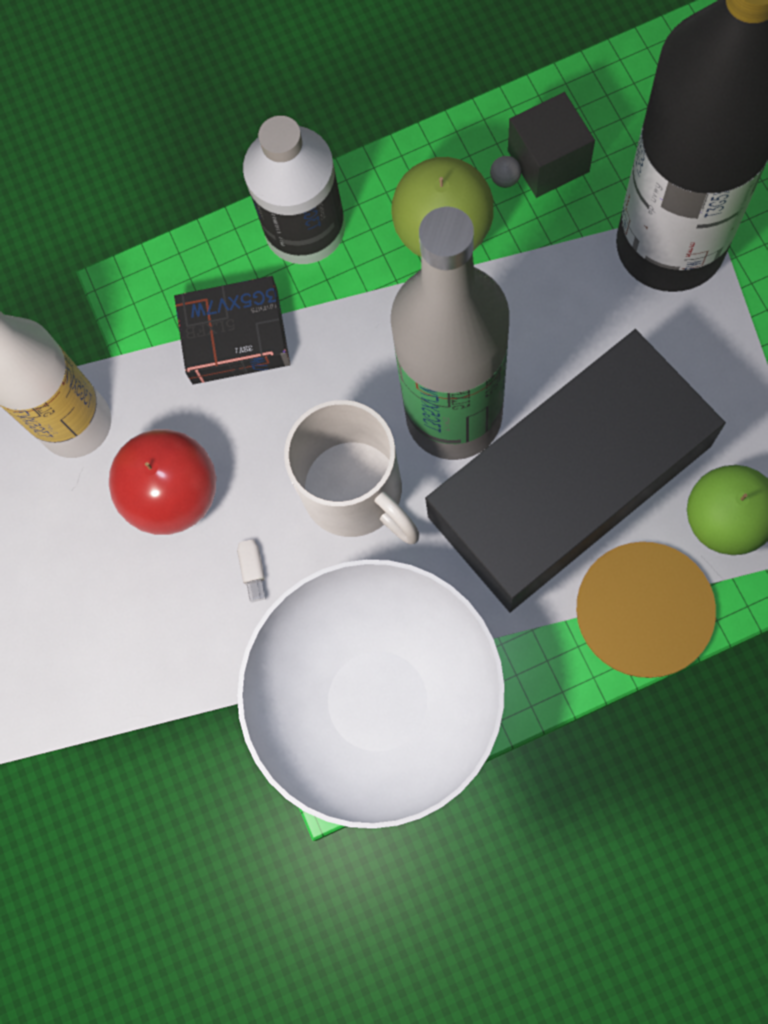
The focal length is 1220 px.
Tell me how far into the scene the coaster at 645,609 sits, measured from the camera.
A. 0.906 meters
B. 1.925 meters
A
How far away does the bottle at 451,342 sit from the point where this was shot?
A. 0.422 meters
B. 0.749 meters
B
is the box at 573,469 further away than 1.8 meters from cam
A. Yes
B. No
B
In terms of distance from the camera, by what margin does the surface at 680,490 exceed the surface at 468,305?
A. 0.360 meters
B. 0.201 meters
B
